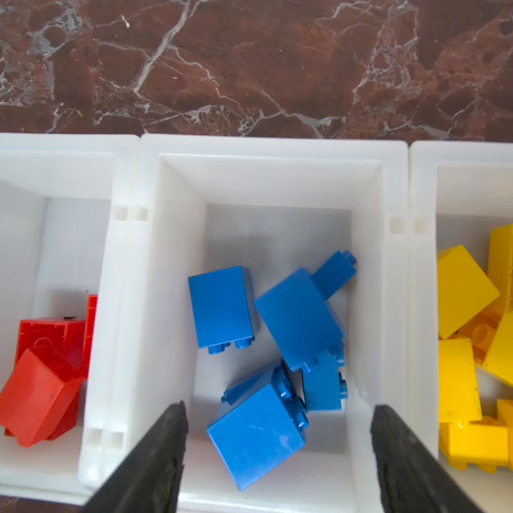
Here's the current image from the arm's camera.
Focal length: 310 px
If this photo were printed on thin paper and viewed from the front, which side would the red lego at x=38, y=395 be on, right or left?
left

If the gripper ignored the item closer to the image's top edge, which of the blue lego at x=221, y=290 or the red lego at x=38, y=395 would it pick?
the red lego

